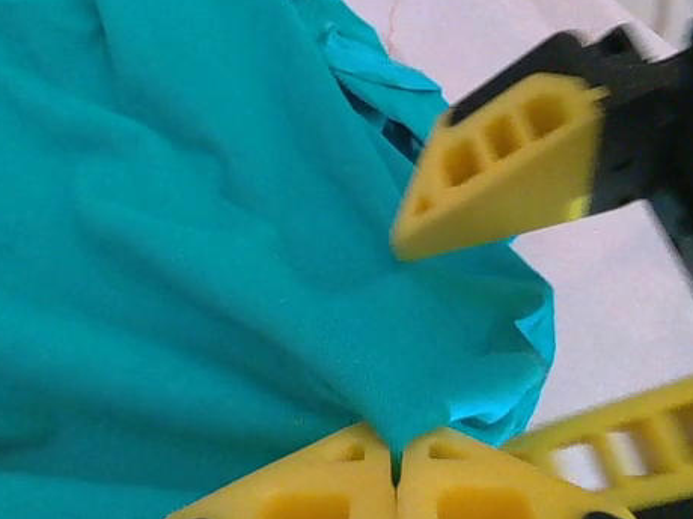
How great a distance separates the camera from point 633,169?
152mm

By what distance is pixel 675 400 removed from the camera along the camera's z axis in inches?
4.22

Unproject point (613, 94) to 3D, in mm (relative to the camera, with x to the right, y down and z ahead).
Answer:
(60, -37, 126)

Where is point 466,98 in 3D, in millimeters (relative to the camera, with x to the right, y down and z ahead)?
(31, -42, 150)

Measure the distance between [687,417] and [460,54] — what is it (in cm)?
34.8

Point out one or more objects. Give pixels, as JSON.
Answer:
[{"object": "t-shirt", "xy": [133, 220]}]

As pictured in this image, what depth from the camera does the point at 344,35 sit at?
336mm

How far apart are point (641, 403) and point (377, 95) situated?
23.8 cm

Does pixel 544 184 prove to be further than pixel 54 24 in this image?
No

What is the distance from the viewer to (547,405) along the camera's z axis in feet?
0.981

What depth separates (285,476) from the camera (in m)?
0.076

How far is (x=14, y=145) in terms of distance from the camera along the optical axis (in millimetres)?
240

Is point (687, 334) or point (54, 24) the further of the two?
point (687, 334)

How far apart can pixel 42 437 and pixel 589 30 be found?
49.5 cm

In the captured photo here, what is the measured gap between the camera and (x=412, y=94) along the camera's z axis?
0.329m

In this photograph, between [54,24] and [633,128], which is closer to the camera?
[633,128]

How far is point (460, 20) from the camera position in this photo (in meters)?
0.429

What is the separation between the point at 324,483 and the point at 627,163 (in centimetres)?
11.8
